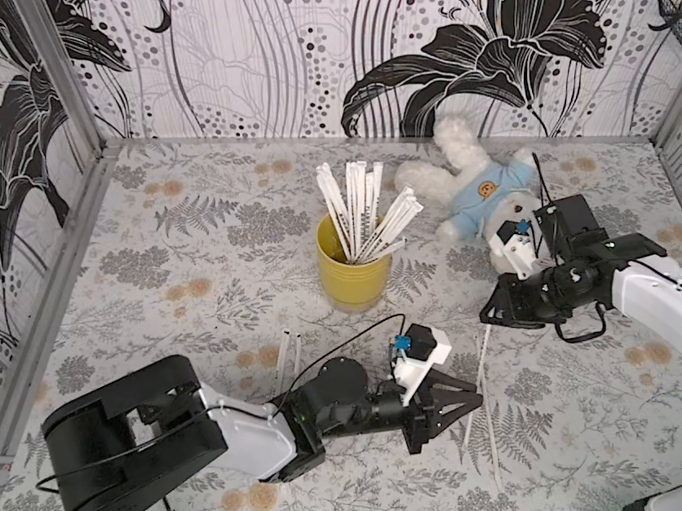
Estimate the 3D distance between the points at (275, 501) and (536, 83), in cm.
87.7
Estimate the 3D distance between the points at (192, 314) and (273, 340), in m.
0.145
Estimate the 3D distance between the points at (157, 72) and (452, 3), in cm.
56.9
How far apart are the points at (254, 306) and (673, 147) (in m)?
0.920
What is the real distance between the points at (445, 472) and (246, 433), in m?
0.394
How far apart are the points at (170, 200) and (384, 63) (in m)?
0.491
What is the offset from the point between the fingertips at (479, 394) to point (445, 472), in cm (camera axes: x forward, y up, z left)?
7.7, -13.3, 3.0
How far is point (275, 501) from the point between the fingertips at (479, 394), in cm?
31.6
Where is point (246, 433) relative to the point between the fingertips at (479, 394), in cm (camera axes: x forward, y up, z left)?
-19.8, 3.0, 26.0
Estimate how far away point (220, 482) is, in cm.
82.3
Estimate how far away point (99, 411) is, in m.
0.486
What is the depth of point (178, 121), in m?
1.237
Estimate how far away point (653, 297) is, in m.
0.573
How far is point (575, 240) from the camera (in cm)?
70.2
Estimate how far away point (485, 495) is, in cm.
80.9
